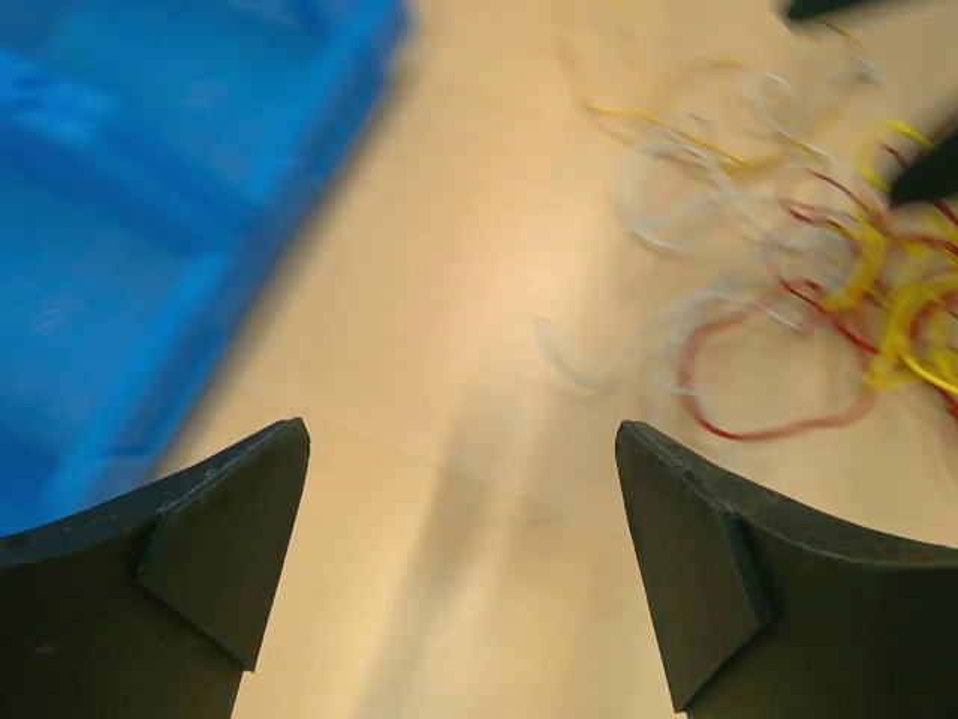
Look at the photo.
1. Determine the left-right offset of the blue bin seen at (174, 131) from the fingertips.
Left: 16.8 cm.
2. From the tips of the fingers, how far forward along the approach axis is the blue bin seen at (174, 131)?
22.9 cm.
